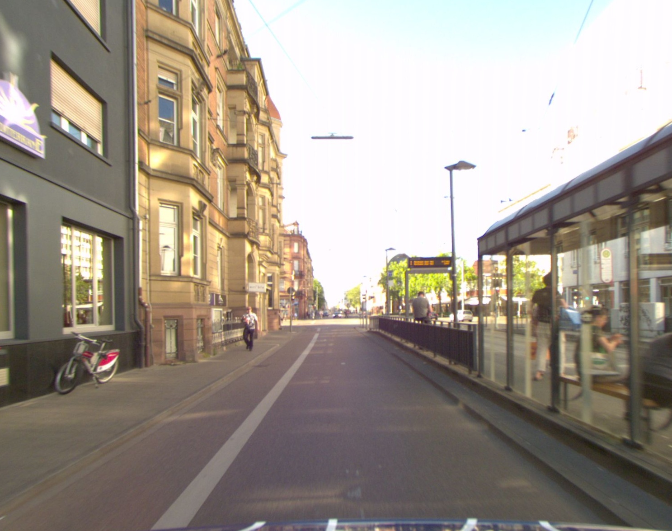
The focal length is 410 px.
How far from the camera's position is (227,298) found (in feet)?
69.0

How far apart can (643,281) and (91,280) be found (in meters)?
10.1

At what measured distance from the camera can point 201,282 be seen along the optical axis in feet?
46.1

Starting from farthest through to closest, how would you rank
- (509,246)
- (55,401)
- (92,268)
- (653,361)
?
(92,268)
(55,401)
(509,246)
(653,361)

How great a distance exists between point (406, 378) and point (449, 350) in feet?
4.02

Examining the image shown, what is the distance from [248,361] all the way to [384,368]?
492 cm

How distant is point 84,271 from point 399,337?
11.2 metres

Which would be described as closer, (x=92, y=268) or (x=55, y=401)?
(x=55, y=401)

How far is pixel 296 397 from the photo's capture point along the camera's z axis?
26.1 feet

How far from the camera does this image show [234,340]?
1829 centimetres

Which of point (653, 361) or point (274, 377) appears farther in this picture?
point (274, 377)

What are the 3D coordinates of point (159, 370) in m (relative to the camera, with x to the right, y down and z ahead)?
(-4.87, 2.90, 11.04)

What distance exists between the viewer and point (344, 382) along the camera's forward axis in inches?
354

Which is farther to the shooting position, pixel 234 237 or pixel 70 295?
pixel 234 237

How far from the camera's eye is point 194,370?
11223 mm

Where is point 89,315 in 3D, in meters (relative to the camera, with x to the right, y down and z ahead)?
(-6.38, 1.31, 10.50)

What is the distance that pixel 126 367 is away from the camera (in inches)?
398

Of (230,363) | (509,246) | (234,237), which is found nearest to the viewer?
(509,246)

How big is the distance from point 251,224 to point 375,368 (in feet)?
45.2

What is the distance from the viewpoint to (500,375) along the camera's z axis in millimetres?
7705

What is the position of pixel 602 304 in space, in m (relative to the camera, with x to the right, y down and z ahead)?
(23.65, 3.62, 36.54)

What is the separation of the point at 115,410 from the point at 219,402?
1.78 metres

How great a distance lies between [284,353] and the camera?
1703cm
